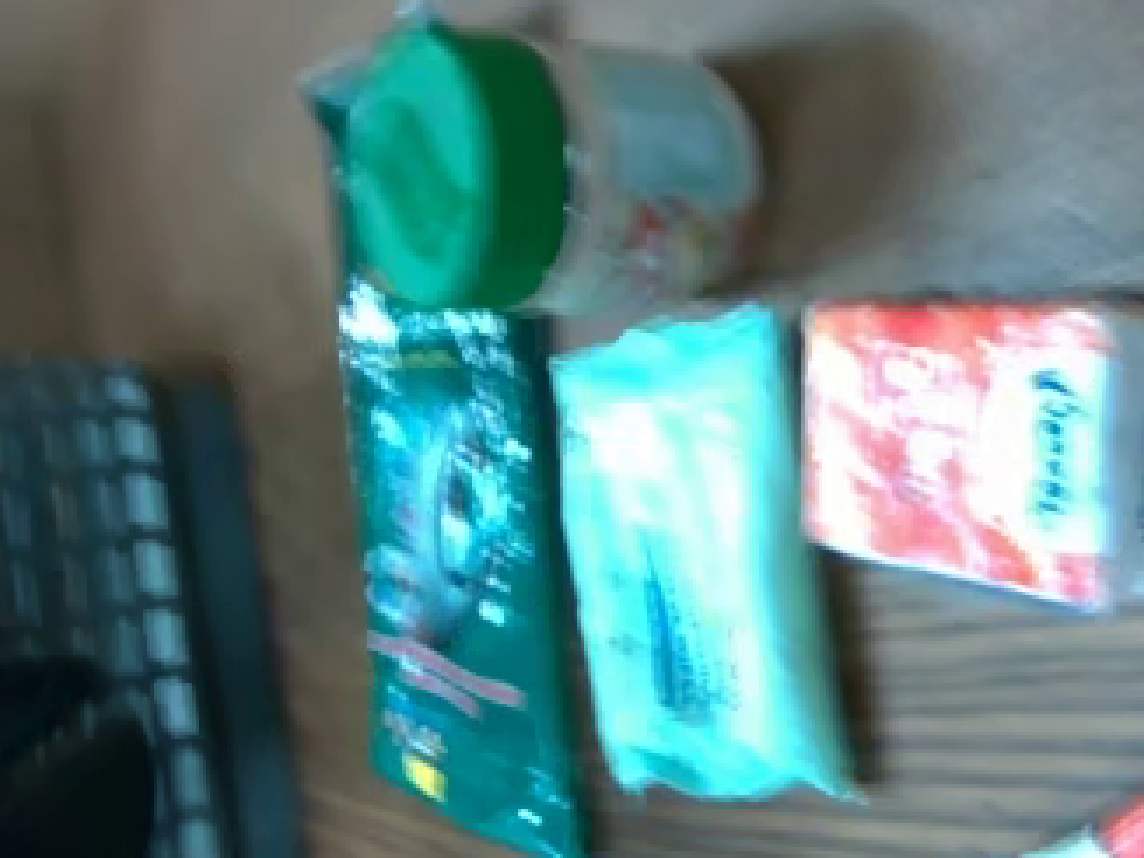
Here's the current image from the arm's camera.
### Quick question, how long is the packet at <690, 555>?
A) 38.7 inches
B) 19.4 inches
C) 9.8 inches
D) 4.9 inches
D

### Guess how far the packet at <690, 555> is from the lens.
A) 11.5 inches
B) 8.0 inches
A

